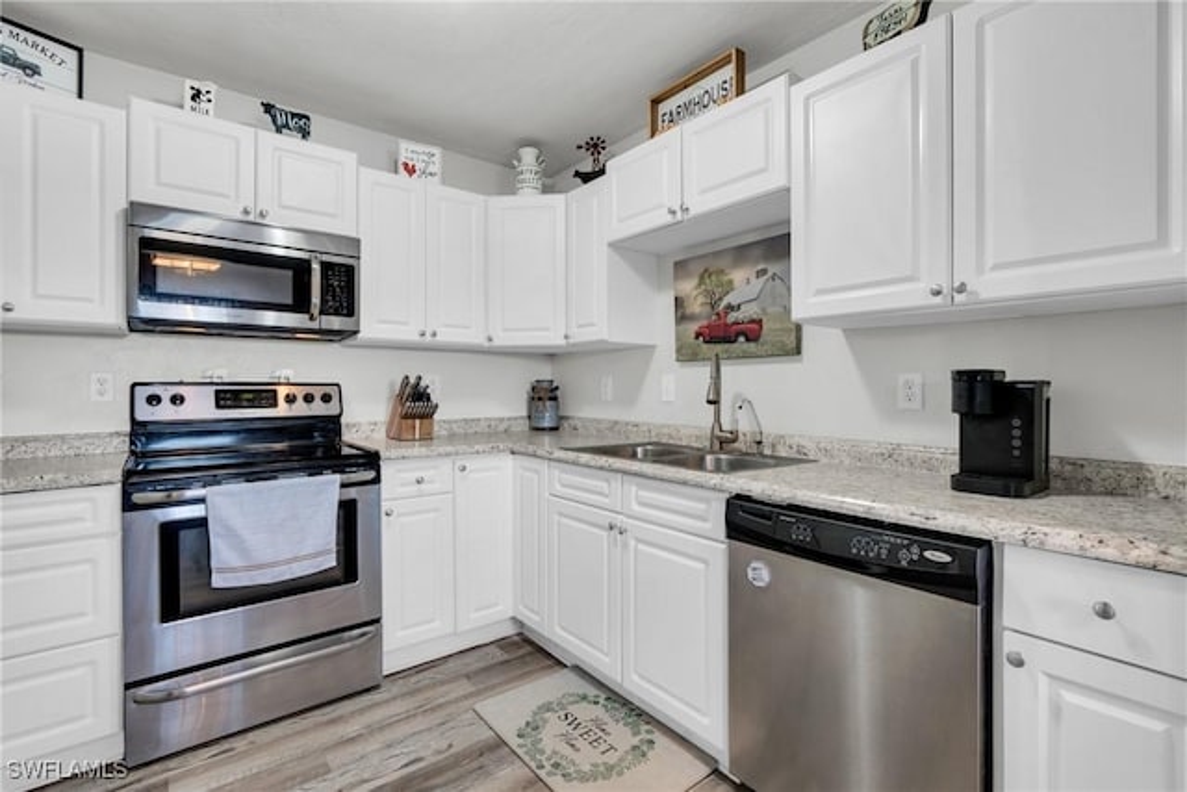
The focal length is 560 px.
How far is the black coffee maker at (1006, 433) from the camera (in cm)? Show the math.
Edge pixels: (1000, 369), (1000, 496)
Physical span ≈ 30.7 cm
Apparent span = 496 - 369 = 127 px
Distance = focal length × physical span / apparent span = 560 × 30.7 / 127 = 135.4 cm
